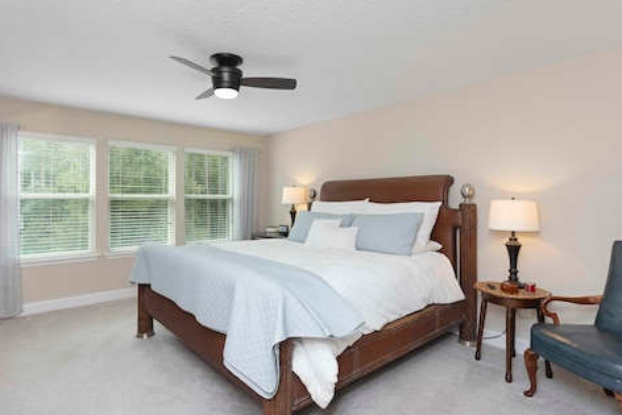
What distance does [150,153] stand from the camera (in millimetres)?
4755

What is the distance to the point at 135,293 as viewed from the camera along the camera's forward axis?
4651mm

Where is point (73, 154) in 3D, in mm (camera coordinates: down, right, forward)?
(-633, -2880, 4151)

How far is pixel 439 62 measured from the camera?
9.80 ft

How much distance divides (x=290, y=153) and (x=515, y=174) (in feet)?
10.4

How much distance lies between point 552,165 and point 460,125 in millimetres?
883

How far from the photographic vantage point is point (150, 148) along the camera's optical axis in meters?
4.69

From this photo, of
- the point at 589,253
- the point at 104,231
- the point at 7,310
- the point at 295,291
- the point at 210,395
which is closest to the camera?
the point at 295,291

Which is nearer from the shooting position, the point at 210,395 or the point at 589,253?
the point at 210,395

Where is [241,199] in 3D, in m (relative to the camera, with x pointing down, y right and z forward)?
(-0.12, -1.11, 5.57)

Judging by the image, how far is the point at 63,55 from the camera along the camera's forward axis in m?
2.65

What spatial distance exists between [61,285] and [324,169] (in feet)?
11.7

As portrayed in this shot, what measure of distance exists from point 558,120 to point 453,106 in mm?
906

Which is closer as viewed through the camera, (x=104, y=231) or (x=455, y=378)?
(x=455, y=378)

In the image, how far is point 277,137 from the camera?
18.9 feet

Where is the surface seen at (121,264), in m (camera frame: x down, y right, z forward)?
(0.74, -2.49, 4.53)

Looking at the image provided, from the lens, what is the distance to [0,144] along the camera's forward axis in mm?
3589

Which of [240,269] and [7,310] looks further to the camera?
[7,310]

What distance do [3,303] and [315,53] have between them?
405cm

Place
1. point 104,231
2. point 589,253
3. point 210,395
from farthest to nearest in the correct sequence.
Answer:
point 104,231
point 589,253
point 210,395

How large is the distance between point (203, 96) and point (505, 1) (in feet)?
7.08

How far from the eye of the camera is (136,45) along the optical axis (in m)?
2.50

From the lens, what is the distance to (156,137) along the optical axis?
4.72 meters
